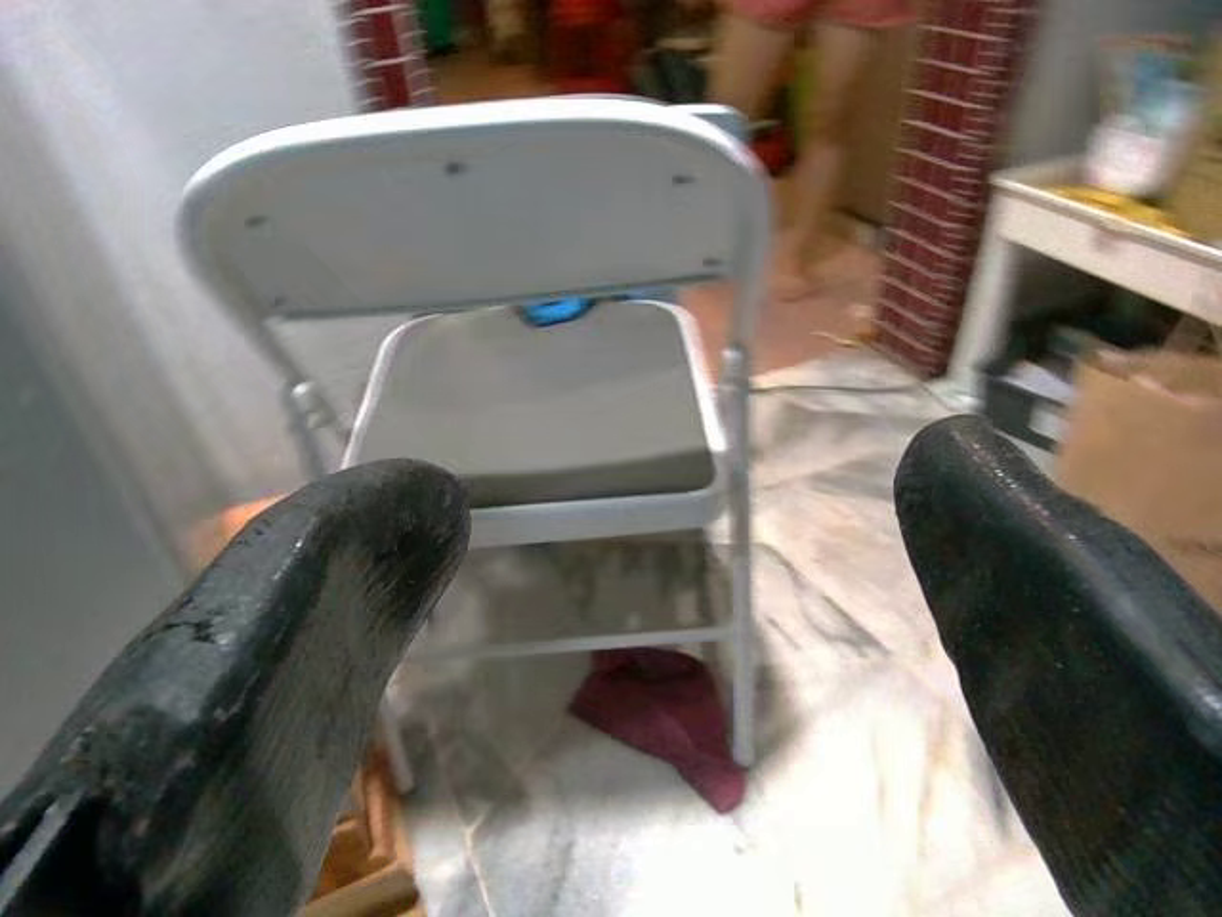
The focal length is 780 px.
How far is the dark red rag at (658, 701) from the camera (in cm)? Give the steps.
True size: about 21.6 cm
Edge pixels: (592, 657), (728, 749)
Apparent size = sqrt((728 - 592)^2 + (749 - 657)^2) = 164 px
Depth = focal length * true size / apparent size = 780 * 21.6 / 164 = 102.7 cm
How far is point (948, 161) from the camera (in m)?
1.37
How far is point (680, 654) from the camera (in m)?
1.02
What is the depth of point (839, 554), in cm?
116.6
